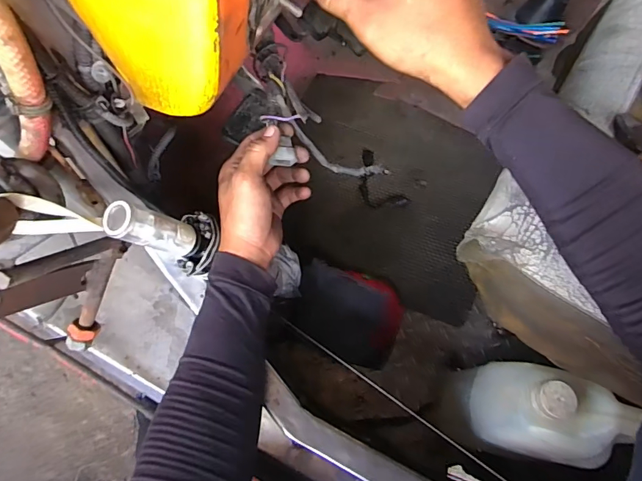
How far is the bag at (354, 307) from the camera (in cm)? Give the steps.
Edges: (296, 299), (398, 333)
Real size ≈ 15.7 cm
Size in the image = √((398 - 296)² + (333 - 299)²) = 108 px
Focal length ≈ 430 px
Depth = focal length × real size / size in the image = 430 × 15.7 / 108 = 62.5 cm
